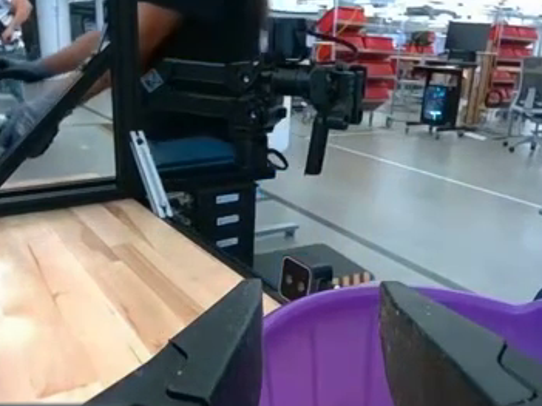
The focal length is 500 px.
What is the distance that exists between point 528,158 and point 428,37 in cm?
160.0

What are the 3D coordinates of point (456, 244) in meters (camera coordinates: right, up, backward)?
(1.157, -0.262, -3.100)

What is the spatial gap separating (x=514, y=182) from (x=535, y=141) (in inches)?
35.70

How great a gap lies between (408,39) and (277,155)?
4.62m

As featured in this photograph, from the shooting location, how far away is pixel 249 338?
0.273 feet

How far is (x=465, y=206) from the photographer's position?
3817 millimetres

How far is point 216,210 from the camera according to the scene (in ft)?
3.06

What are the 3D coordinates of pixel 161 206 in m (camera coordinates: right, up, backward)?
(-0.162, -0.005, -0.745)

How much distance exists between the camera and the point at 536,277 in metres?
2.70

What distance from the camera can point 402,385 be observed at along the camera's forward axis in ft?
0.29

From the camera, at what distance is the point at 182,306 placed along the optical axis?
1.558 ft

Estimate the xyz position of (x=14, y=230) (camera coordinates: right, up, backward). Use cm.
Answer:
(-32.7, -3.6, -64.0)

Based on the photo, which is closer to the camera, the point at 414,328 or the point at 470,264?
the point at 414,328

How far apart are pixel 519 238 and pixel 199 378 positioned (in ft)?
11.73

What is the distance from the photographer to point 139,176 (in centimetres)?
79.9

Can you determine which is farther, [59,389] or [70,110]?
[70,110]

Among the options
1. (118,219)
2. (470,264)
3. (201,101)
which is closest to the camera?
(118,219)

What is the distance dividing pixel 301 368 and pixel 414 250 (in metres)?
2.86

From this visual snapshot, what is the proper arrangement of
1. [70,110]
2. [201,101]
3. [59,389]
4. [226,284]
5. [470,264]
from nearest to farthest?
[59,389], [226,284], [70,110], [201,101], [470,264]

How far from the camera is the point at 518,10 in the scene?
4.83 metres

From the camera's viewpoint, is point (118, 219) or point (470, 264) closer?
point (118, 219)

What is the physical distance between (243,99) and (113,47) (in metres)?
0.26

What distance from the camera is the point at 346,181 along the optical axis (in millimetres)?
4304
